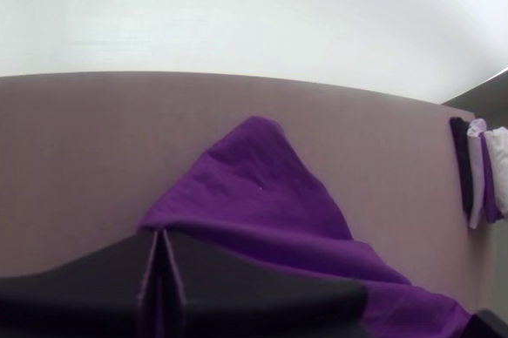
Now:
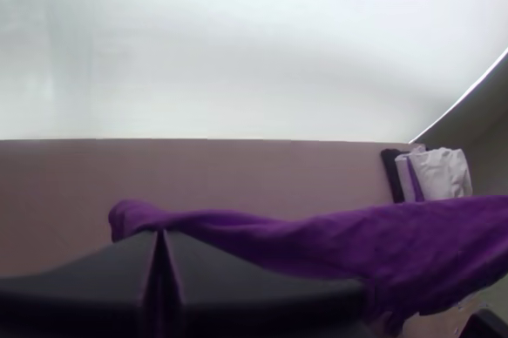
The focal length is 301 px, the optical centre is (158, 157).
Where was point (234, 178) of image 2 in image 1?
[318, 154]
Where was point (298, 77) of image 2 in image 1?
[384, 1]
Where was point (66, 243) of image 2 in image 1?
hidden
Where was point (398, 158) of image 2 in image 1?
[470, 133]
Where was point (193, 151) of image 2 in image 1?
[251, 100]
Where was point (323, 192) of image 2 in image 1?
[412, 175]
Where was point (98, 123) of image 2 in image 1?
[71, 42]
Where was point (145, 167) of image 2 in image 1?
[163, 135]
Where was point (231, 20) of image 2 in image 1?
out of view
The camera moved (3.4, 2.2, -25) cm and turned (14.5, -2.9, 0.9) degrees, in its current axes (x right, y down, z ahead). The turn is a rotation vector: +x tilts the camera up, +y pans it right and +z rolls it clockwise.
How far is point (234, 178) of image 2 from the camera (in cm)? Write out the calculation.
In image 1: (318, 154)
Lens distortion: too large to triangulate
Estimated depth ≈ 48.3 cm
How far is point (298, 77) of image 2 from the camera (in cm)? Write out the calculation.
In image 1: (384, 1)
Lens distortion: too large to triangulate
Estimated depth ≈ 56.5 cm
